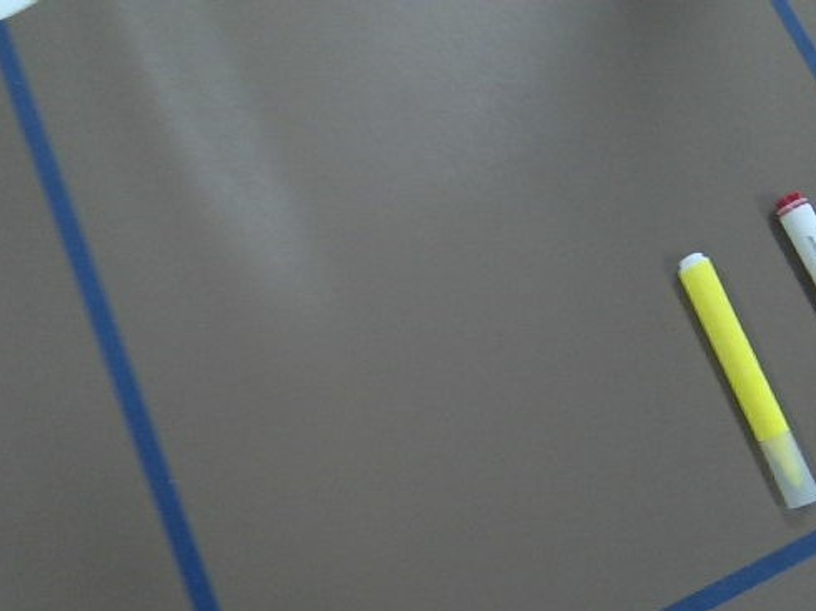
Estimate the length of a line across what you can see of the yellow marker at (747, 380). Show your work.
Real size ≈ 13.3 cm
Edge pixels: (689, 257), (805, 503)
Size in the image = √((805 - 689)² + (503 - 257)²) = 272 px
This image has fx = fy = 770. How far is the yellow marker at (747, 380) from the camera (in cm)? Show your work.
Distance from the camera = focal length × real size / size in the image = 770 × 13.3 / 272 = 37.7 cm
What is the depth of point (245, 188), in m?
0.38
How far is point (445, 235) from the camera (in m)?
0.39
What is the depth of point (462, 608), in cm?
34.7
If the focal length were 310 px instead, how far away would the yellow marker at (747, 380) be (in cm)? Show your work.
Distance from the camera = focal length × real size / size in the image = 310 × 13.3 / 272 = 15.2 cm
